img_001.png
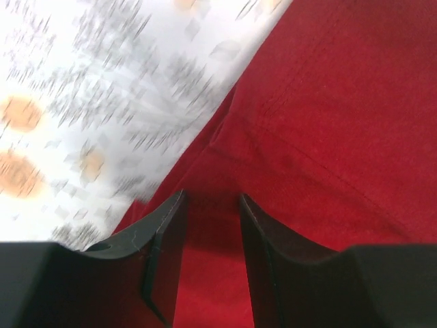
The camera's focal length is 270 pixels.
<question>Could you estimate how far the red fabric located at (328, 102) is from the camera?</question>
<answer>around 11.8 cm</answer>
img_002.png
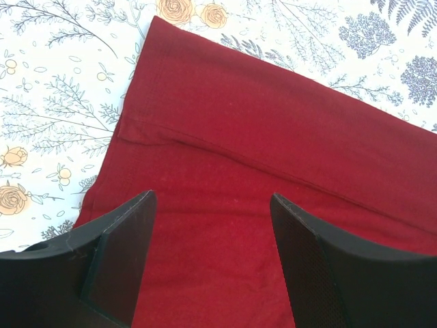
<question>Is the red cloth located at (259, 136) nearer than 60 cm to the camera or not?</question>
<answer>yes</answer>
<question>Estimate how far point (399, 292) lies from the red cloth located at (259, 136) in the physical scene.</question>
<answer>around 22.8 cm</answer>
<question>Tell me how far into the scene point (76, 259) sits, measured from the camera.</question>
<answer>around 6.7 cm</answer>
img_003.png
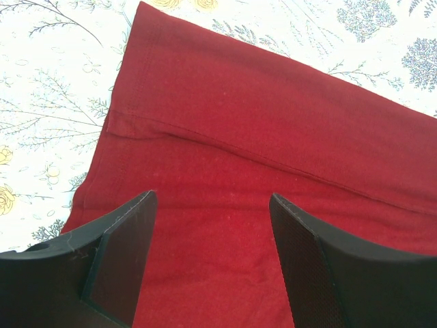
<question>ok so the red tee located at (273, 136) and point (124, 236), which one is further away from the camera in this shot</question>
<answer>the red tee located at (273, 136)</answer>
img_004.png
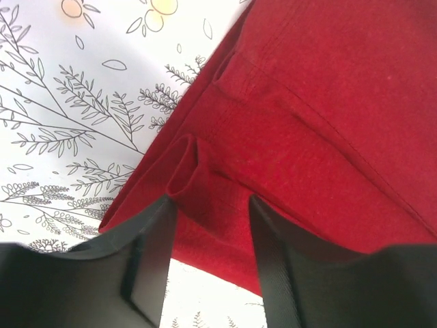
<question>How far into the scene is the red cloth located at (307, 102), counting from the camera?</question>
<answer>around 15.3 cm</answer>
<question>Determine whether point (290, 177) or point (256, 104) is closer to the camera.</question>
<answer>point (256, 104)</answer>
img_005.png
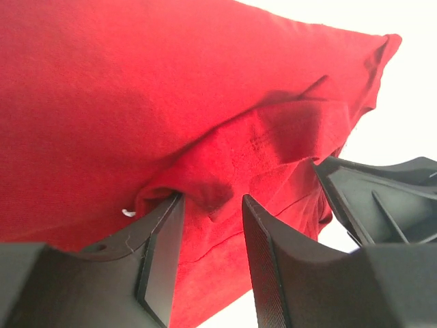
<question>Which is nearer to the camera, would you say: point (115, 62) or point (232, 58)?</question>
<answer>point (115, 62)</answer>
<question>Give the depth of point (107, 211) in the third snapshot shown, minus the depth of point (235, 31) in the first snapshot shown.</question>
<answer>11.8 cm</answer>
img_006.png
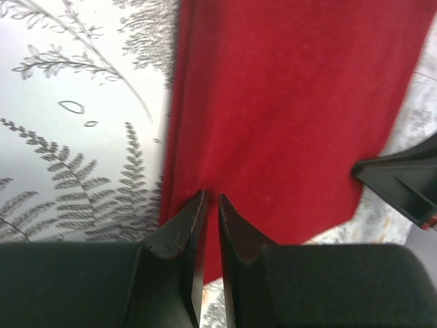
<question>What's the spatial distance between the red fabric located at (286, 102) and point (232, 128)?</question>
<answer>around 4.8 cm</answer>
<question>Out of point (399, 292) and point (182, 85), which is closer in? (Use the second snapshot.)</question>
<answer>point (399, 292)</answer>
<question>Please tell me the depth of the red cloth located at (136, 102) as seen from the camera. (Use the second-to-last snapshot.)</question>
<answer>around 11.0 cm</answer>
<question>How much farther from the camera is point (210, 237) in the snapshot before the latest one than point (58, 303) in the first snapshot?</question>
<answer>14.1 cm</answer>
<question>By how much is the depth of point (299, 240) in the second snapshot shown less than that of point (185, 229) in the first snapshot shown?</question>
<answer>5.3 cm</answer>
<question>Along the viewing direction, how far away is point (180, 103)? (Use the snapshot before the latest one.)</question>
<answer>around 12.4 cm</answer>
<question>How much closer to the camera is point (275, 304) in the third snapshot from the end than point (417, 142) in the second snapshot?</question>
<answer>22.5 cm</answer>
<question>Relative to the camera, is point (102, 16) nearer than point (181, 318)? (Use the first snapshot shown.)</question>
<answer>yes</answer>
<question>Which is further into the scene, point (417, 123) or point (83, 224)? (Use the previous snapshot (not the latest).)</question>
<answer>point (417, 123)</answer>
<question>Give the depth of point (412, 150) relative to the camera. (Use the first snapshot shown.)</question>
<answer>around 12.3 cm</answer>
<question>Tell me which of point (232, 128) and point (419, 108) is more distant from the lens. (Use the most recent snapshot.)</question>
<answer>point (419, 108)</answer>
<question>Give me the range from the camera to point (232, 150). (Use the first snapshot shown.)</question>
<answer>around 13.1 cm</answer>
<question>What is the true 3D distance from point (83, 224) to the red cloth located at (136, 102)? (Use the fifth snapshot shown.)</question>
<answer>around 5.8 cm</answer>
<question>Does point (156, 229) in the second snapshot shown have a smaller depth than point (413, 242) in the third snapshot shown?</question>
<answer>yes</answer>
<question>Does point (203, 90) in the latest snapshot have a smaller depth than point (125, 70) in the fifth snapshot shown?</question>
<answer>no</answer>
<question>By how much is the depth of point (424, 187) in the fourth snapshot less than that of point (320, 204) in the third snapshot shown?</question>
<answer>6.9 cm</answer>
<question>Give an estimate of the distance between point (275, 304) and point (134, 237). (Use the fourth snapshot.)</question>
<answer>around 4.9 cm</answer>
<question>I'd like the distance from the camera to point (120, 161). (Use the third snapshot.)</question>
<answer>around 24.2 cm</answer>
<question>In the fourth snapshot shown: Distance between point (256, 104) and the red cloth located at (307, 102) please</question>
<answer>around 3.0 cm</answer>
